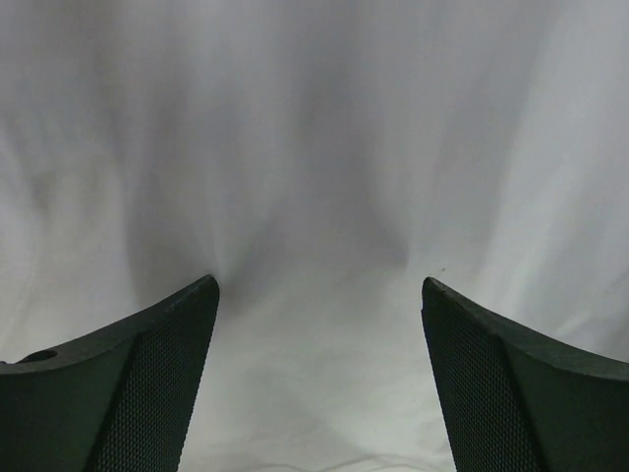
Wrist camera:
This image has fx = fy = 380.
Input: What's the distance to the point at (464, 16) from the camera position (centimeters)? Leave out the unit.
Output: 12.3
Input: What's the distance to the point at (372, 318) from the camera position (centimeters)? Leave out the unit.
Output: 17.6
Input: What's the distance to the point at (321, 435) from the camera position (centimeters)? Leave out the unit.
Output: 20.9
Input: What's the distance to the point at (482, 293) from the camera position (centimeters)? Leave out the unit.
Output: 17.9
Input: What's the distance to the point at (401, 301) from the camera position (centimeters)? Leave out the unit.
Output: 17.4
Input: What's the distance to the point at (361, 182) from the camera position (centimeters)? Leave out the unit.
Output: 14.4
